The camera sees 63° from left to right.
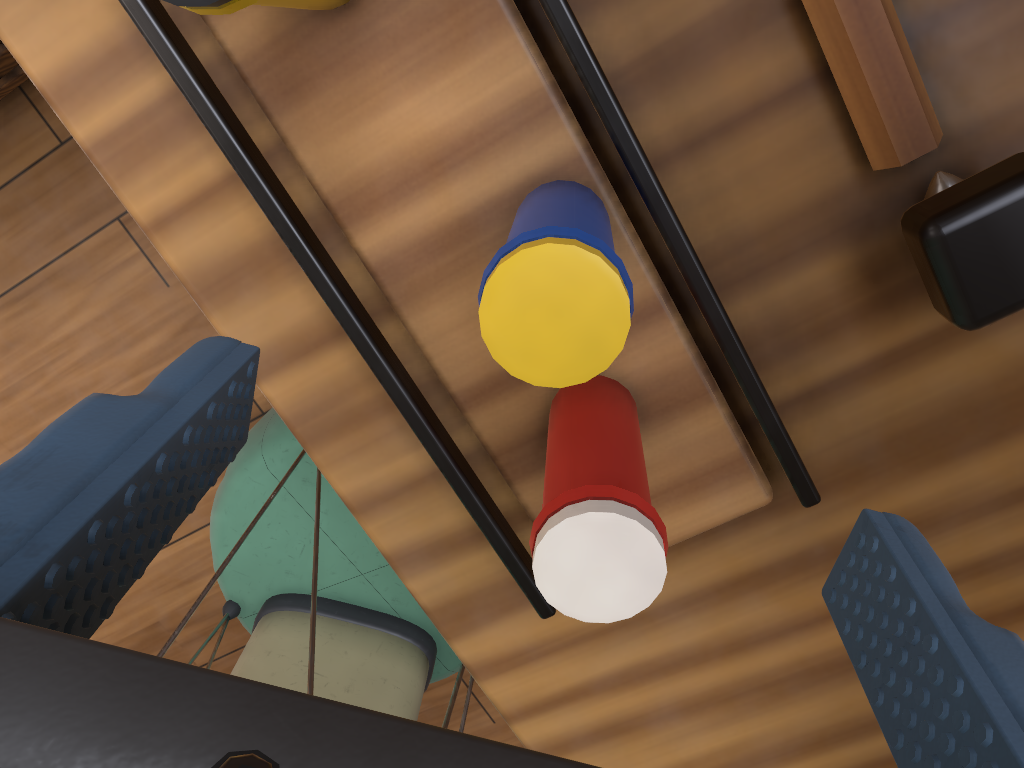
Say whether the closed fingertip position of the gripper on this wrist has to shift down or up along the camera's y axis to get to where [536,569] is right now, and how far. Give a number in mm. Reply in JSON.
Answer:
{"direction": "down", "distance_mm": 50}

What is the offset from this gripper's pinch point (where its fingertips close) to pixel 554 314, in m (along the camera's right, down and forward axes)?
(0.006, -0.038, 0.107)

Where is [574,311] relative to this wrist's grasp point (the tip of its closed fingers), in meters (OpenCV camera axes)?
(0.012, -0.039, 0.106)

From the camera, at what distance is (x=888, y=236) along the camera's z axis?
0.40 m

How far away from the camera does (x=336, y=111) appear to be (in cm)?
36.6

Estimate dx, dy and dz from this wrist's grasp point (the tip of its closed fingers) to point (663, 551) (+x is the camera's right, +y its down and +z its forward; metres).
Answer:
(0.046, 0.042, 0.139)

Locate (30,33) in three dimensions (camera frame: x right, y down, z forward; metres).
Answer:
(-0.230, -0.167, 0.394)

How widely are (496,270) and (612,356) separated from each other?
0.05m

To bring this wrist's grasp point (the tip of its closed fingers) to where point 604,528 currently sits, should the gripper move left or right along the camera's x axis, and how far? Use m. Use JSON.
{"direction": "right", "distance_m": 0.025}

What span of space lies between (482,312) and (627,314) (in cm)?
4.5

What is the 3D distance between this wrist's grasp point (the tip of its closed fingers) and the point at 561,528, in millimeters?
142

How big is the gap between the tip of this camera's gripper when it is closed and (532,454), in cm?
27.5

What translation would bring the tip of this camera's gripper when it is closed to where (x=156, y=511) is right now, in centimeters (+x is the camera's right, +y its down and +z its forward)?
(-5.6, 0.1, -3.8)

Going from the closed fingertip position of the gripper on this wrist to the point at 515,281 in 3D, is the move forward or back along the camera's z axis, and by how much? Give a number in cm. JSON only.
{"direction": "forward", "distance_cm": 10.4}

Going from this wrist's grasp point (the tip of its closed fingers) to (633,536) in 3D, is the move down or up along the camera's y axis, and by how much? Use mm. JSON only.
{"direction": "down", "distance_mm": 37}

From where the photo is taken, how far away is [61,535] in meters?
0.09

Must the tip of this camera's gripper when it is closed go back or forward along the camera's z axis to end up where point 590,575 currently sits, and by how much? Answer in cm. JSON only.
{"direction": "forward", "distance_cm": 14.4}

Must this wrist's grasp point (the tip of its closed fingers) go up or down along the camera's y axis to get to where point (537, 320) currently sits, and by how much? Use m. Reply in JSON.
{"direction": "up", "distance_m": 0.036}

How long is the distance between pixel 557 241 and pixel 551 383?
46 mm

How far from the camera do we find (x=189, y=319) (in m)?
1.37
